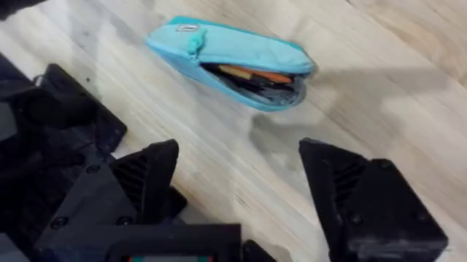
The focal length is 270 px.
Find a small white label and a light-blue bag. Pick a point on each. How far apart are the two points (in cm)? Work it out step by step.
Small white label: pixel (184, 28), depth ≈ 38.3 cm
Light-blue bag: pixel (193, 42), depth ≈ 33.7 cm
Offset in the image plane ≈ 4.1 cm
Depth offset = 38.3 - 33.7 = 4.6 cm
Distance = sqrt(offset in the image plane^2 + depth offset^2) = sqrt(4.1^2 + 4.6^2) = 6.2 cm
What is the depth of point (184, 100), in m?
0.45
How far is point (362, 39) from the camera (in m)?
0.36
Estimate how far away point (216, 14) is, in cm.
41.0
